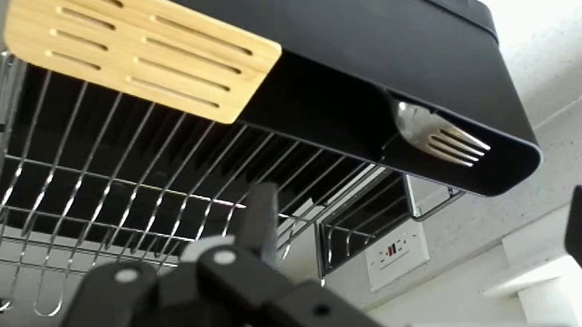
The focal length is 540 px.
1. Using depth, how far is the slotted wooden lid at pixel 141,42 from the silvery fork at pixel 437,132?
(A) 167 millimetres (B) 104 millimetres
A
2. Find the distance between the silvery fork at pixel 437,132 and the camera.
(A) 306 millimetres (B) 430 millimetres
A
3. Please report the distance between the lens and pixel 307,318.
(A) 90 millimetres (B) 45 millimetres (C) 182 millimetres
A
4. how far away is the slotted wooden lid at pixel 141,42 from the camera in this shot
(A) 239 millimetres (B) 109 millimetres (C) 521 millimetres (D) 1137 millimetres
A
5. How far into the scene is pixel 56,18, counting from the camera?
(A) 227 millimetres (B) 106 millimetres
A
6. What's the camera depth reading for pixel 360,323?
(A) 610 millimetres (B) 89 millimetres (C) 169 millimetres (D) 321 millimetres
B
